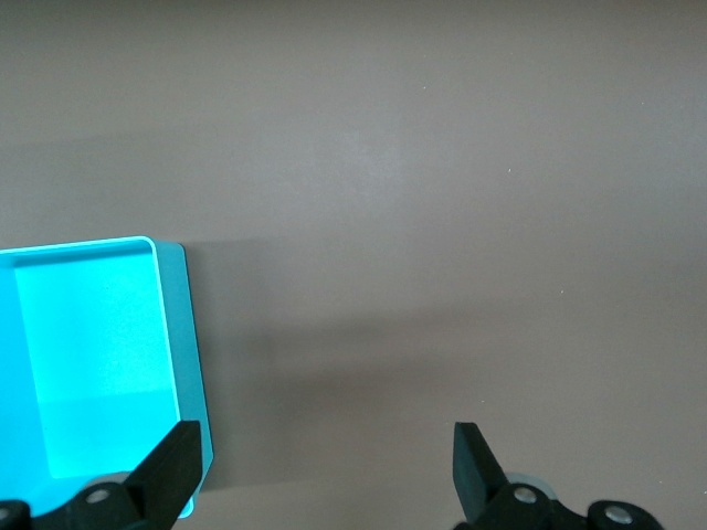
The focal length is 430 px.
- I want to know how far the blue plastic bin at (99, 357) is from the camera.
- roughly 55.5 cm
